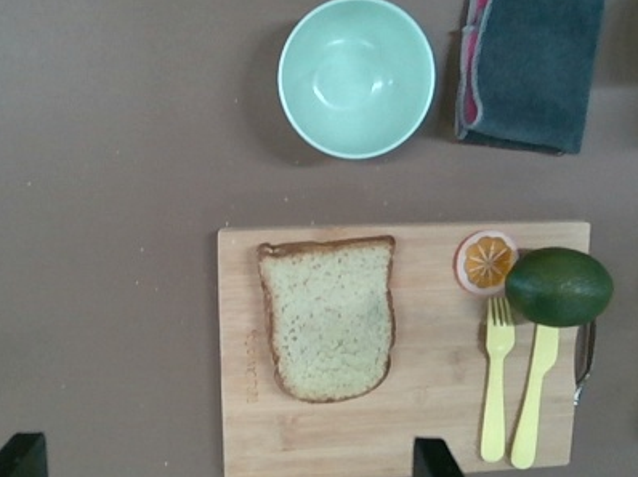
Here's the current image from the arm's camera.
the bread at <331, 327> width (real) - 108 millimeters
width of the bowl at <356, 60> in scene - 119 millimeters
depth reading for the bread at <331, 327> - 530 millimeters
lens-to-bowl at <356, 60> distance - 498 millimeters
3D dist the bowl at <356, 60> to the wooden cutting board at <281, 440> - 339 millimeters
